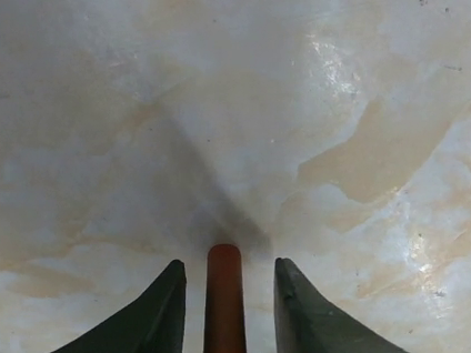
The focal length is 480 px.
distance, fingertips to the brown cap (cm): 2.6
